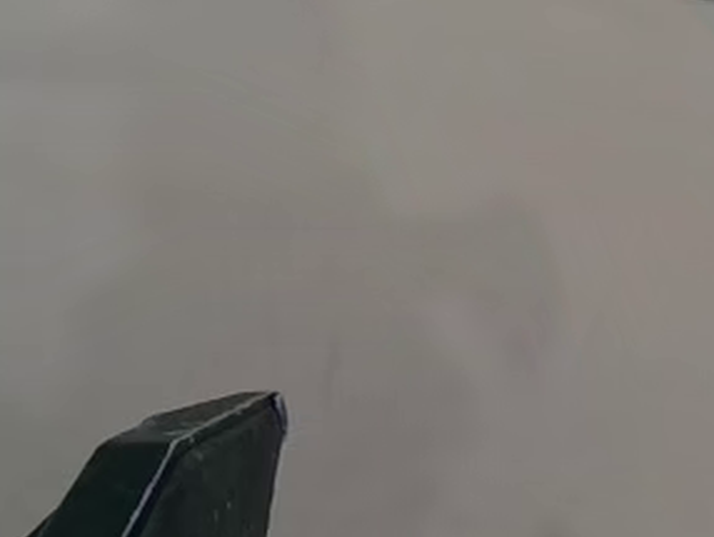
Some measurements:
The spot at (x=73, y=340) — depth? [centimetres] ~21.3 centimetres.
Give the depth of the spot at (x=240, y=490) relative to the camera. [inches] ~3.6 inches.
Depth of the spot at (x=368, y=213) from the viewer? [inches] ~9.9 inches.
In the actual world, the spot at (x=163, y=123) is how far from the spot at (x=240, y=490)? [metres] ~0.175 metres.
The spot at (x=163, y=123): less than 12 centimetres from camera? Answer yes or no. No.
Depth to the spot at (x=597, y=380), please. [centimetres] ~23.4 centimetres.
